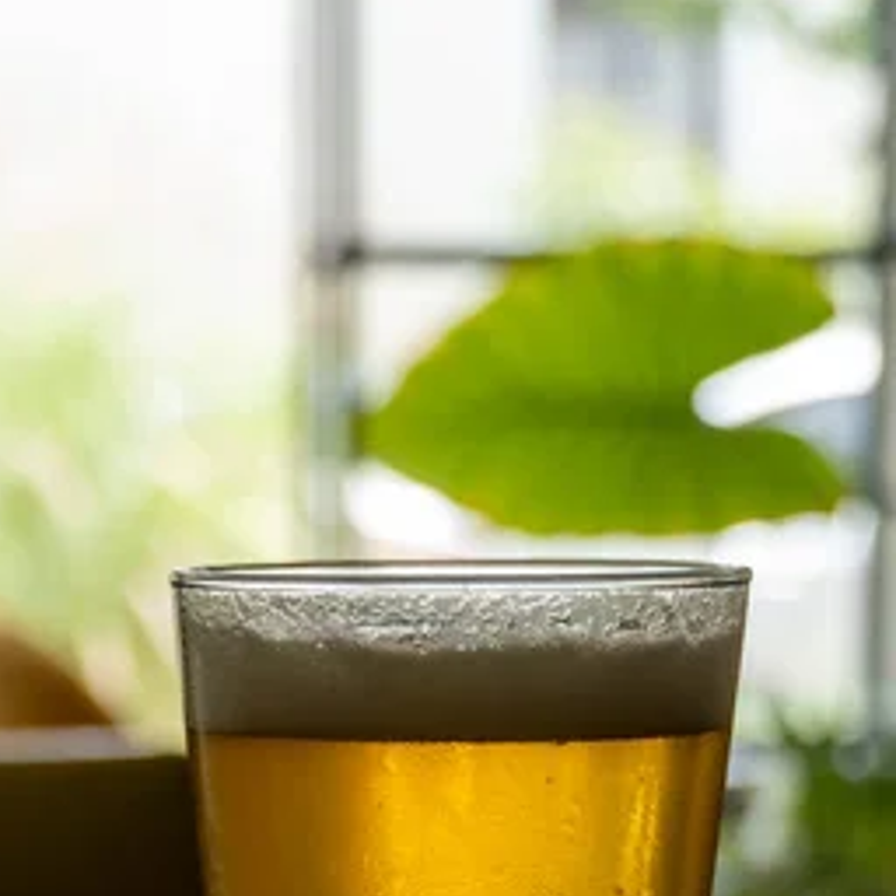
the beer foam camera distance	0.732 meters
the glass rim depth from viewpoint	0.744 meters
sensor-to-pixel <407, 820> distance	0.729 meters
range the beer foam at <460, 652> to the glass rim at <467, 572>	0.017 meters
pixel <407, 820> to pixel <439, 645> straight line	0.025 meters
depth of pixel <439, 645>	0.732 meters
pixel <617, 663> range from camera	0.735 meters
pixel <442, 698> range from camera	0.731 meters
